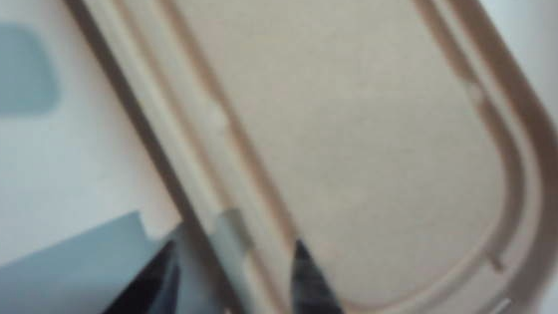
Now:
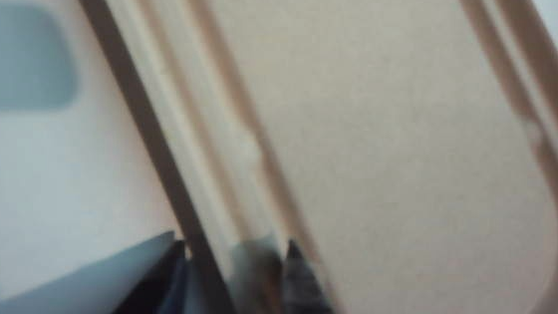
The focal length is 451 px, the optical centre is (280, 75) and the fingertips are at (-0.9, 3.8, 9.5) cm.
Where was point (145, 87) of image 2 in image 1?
[123, 68]
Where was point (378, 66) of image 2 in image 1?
[329, 39]
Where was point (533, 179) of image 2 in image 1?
[477, 134]
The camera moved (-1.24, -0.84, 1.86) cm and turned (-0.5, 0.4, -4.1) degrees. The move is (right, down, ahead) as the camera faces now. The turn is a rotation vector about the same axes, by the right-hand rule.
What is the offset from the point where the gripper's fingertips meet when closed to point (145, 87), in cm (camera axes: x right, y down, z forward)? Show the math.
Match in image 1: (123, 68)
Lens distortion: small
Without the rotation = (123, 68) rotated by (0.5, -0.4, 4.1) degrees = (120, 53)
Shift in y = 53 - 87 = -34 px
Pixels from centre = 53 - 75 = -22 px
Depth = (focal length * move down - pixels from centre * move ahead) / shift = (451 * (-0.84) - (-22) * 1.86) / (-34) = (-378.84 - (-40.92)) / (-34) = -337.92 / (-34) = 9.9 cm
Right of the camera = (x - centre x) * depth / focal length = (145 - 280) * 9.9 / 451 = -3.0 cm
Down from the camera = (y - centre y) * depth / focal length = (87 - 75) * 9.9 / 451 = 0.3 cm
Offset = (right, down, depth) - fingertips = (-3.0, 0.3, 9.9) - (-0.9, 3.8, 9.5) = (-2.1, -3.5, 0.4) cm
Would the fingertips close on that exact spot? no
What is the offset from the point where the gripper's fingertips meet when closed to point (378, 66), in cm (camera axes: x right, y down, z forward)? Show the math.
Match in image 1: (329, 39)
Lens distortion: small
Without the rotation = (329, 39) rotated by (0.5, -0.4, 4.1) degrees = (328, 39)
Shift in x = 328 - 378 = -50 px
Pixels from centre = 328 - 280 = 48 px
Depth = (focal length * move right - pixels from centre * move ahead) / shift = (451 * (-1.24) - 48 * 1.86) / (-50) = (-559.24 - 89.28) / (-50) = -648.52 / (-50) = 13.0 cm
Right of the camera = (x - centre x) * depth / focal length = (378 - 280) * 13.0 / 451 = 2.8 cm
Down from the camera = (y - centre y) * depth / focal length = (66 - 75) * 13.0 / 451 = -0.3 cm
Offset = (right, down, depth) - fingertips = (2.8, -0.3, 13.0) - (-0.9, 3.8, 9.5) = (3.7, -4.1, 3.5) cm
Would the fingertips close on that exact spot? no
